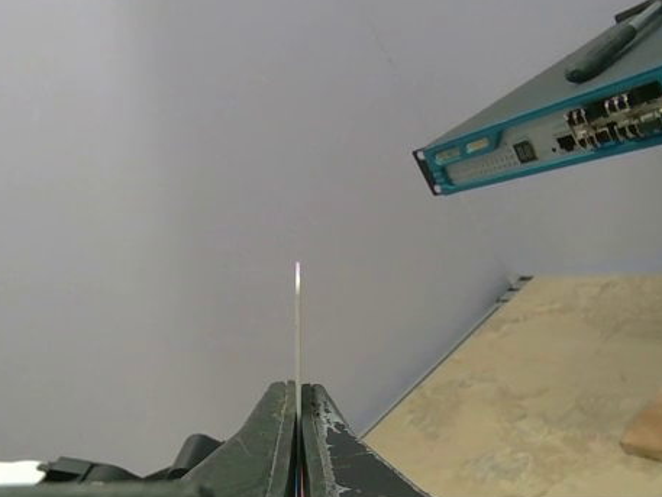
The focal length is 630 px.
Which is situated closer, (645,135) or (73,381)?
(645,135)

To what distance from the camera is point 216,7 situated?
0.86 m

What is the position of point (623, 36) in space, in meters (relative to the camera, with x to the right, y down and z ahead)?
(0.194, -0.140, 0.432)

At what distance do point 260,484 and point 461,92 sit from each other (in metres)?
0.86

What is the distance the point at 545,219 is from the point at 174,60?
54.9cm

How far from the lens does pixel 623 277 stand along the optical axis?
825 mm

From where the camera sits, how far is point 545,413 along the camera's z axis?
2.172ft

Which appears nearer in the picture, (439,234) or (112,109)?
(112,109)

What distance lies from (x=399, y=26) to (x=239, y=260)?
397 mm

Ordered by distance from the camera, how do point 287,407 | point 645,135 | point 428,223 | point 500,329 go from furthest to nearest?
point 428,223 > point 500,329 > point 645,135 > point 287,407

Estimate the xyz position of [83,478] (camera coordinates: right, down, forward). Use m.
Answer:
(-0.162, 0.150, 0.393)

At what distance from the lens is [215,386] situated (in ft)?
2.67

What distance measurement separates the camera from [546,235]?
36.10 inches

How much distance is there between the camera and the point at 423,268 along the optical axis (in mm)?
972

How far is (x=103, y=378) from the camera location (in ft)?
2.48

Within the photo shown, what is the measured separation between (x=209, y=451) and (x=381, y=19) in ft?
2.42

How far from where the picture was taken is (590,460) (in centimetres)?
57.0

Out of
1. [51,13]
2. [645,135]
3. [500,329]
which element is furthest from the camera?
[500,329]

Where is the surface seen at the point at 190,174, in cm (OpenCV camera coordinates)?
(-18.4, -9.6, 82.4)

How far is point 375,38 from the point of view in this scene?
0.96 metres

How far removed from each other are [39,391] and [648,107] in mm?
681

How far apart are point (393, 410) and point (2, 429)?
0.49 metres

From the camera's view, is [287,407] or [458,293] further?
[458,293]
